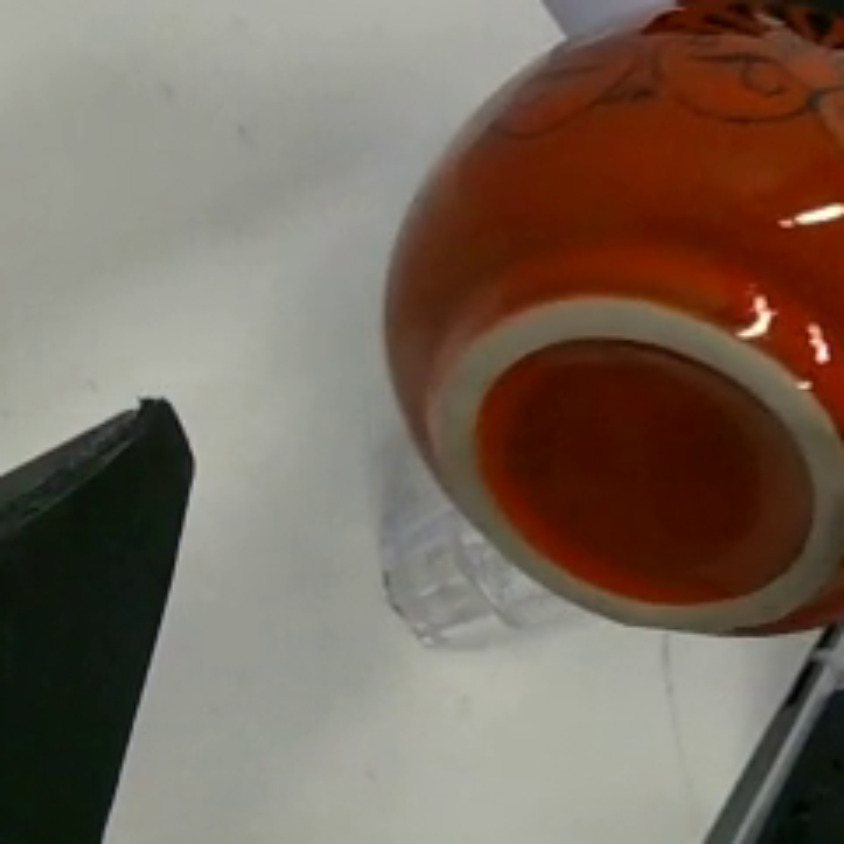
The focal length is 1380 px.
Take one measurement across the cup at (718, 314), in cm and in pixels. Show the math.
True size ~ 7.7 cm
Edge pixels: (612, 29), (832, 619)
Apparent size = sqrt((832 - 612)**2 + (619 - 29)**2) = 630 px
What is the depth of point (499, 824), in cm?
53.4
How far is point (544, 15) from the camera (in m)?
0.803
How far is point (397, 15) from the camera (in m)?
0.703
